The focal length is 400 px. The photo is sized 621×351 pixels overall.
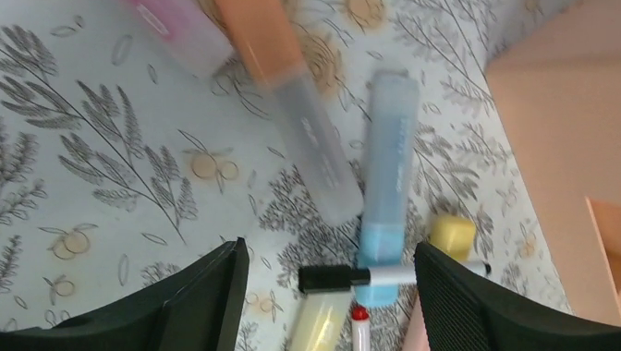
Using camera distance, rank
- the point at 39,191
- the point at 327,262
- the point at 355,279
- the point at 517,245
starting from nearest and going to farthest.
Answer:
the point at 39,191
the point at 355,279
the point at 327,262
the point at 517,245

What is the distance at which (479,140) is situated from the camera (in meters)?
0.229

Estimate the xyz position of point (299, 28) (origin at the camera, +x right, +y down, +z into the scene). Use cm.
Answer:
(-0.4, -6.7, 18.4)

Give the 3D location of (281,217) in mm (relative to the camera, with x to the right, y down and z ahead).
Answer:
(-14, 21, 196)

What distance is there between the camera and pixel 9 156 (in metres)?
0.157

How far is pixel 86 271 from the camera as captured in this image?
171mm

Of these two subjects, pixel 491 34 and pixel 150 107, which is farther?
pixel 491 34

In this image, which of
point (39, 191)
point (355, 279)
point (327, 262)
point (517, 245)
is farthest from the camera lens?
point (517, 245)

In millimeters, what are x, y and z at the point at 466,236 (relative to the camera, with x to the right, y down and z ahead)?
(86, 33, 213)

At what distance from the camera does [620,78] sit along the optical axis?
0.154 m

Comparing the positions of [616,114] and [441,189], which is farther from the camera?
[441,189]

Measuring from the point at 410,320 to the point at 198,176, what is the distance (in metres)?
0.146

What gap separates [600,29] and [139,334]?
0.726 ft

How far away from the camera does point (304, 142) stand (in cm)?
17.9

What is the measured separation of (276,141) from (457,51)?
0.367 ft

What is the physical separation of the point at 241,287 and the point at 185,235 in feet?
0.181

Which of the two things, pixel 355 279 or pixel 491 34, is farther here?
pixel 491 34

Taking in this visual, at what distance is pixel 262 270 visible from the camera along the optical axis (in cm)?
19.7

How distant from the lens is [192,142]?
0.177 metres

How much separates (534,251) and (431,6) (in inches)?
6.92

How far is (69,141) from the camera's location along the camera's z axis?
0.162 metres

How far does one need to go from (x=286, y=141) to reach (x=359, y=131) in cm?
4.2

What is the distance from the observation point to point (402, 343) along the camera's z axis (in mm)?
234
